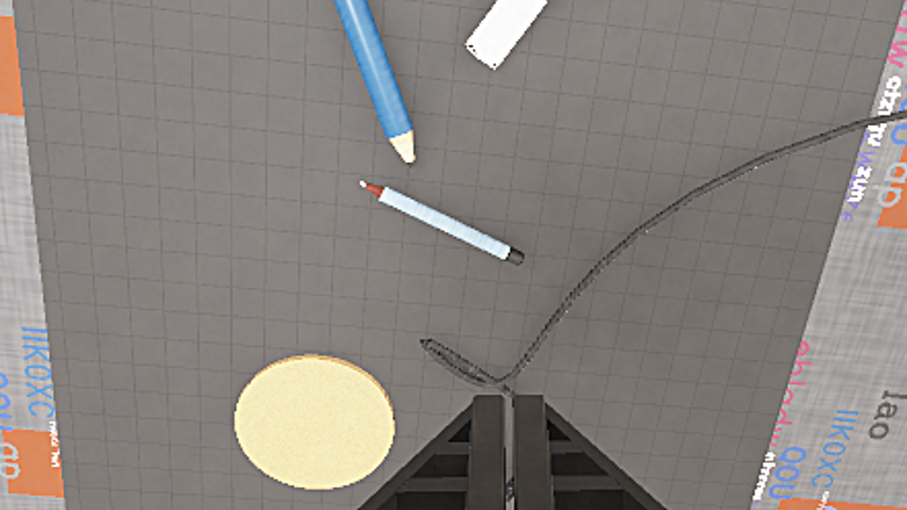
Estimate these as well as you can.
(1) do i go right to grab the marker near (367, 46)? Return a boolean.
Solution: false
(2) How far away from the fingertips is the pen near (445, 223) (inches)? No need to be exact.
Solution: 10 inches
(3) Find the offset of the spot at (449, 64) from the fingertip point, expressed in the gripper frame. (Unit: inches) No need to be exact.
Solution: 1 inch to the left / 1 inch up / 9 inches forward
(4) Does the coaster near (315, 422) sit on the left-hand side of the gripper in this picture? Return a boolean.
Solution: true
(5) What's the forward offset of the coaster from the fingertips along the tool axis (inches)? No need to be exact.
Solution: 9 inches
(6) Checking alignment with the spot at (657, 239): does the arm go left or right?
Solution: right
(7) from the fingertips, is the spot at (624, 124) under 20 inches away
Return a boolean.
Solution: true
(8) How far forward until the jaws are level with the spot at (657, 239) (inches)? No need to be exact.
Solution: 10 inches
